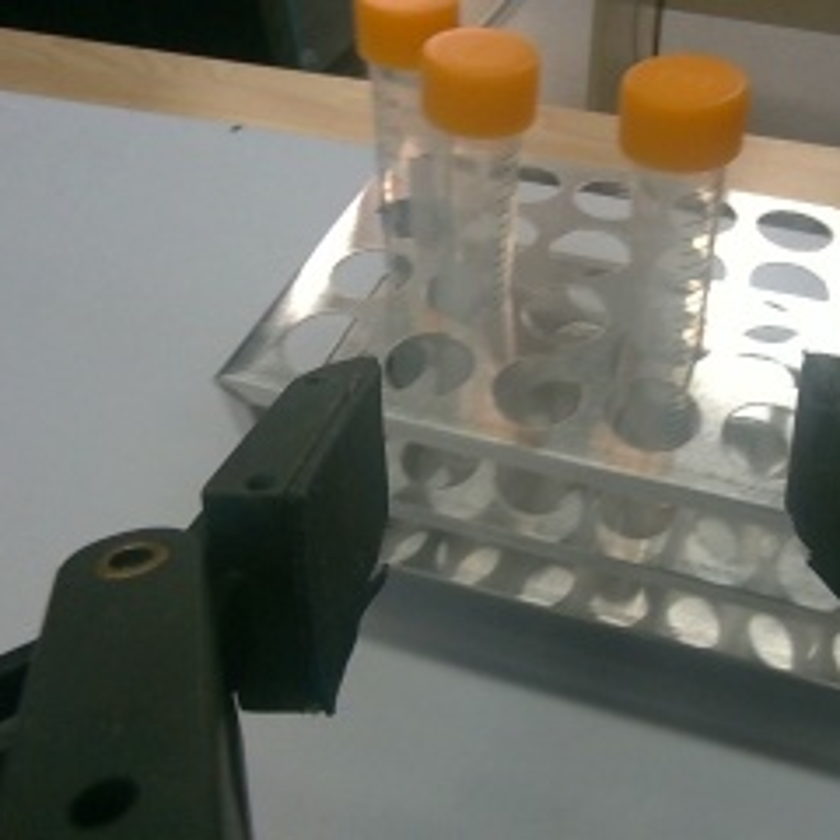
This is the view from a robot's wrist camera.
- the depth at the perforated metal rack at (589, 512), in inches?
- It's about 6 in away.
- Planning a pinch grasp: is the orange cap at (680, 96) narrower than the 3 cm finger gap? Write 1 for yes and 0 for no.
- 1
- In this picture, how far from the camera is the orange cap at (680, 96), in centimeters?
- Its depth is about 12 cm.
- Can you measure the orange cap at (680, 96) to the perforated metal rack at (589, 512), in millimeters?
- 80 mm or so.
